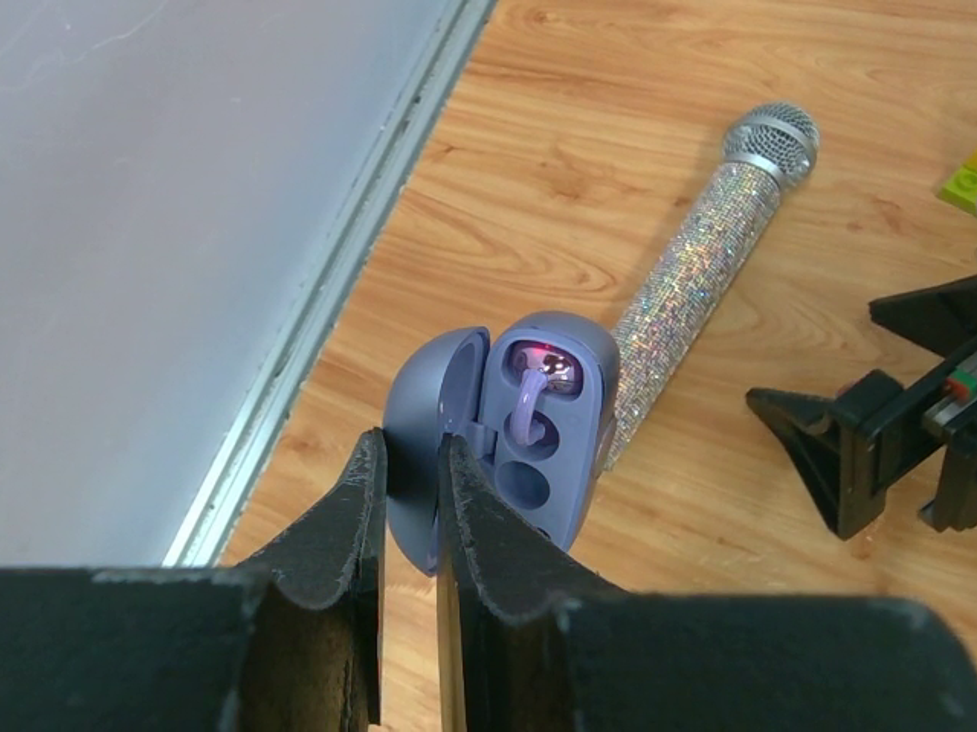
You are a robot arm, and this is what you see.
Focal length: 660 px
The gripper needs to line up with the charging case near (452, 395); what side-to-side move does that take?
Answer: Right by 0.8 cm
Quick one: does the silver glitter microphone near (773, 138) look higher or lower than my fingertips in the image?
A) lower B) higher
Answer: B
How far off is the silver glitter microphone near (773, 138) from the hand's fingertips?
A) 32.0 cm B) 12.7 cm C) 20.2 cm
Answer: A
